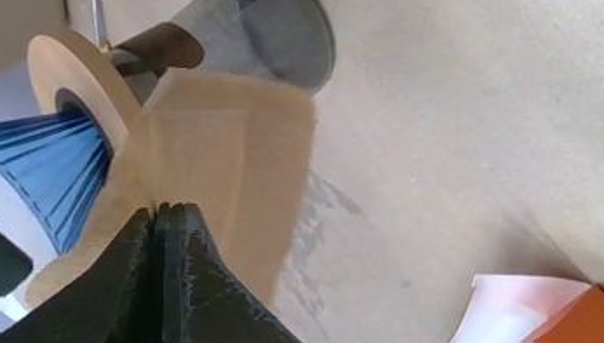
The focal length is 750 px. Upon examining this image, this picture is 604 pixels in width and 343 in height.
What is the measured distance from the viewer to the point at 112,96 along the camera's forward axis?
1.096 feet

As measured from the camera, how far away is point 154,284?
0.339ft

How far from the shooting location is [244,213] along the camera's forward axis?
0.16 m

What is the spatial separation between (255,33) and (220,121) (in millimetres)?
302

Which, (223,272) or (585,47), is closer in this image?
(223,272)

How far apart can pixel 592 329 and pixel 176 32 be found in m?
0.25

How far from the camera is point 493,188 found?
39.5cm

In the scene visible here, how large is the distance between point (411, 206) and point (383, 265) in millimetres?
70

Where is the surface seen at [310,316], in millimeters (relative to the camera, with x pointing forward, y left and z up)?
(634, -5, -117)

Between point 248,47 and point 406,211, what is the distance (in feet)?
0.45

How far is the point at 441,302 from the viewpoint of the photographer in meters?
0.48

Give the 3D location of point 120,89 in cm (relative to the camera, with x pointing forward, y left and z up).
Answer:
(33.8, 8.4, 3.8)

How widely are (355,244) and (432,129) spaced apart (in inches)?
5.66

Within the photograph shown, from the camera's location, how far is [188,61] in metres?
0.40

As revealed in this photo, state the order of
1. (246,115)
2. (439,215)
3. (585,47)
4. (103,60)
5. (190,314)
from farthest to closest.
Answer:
(439,215), (103,60), (585,47), (246,115), (190,314)

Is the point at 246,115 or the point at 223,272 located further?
the point at 246,115

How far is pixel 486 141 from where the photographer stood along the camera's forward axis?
1.253ft

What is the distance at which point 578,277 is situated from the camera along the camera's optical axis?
38.5 centimetres

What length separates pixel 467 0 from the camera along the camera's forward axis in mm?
343

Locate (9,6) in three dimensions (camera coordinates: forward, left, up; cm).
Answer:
(63.1, 26.1, 14.6)

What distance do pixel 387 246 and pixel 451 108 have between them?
5.40 inches

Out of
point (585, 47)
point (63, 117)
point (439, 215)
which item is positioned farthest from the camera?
point (439, 215)
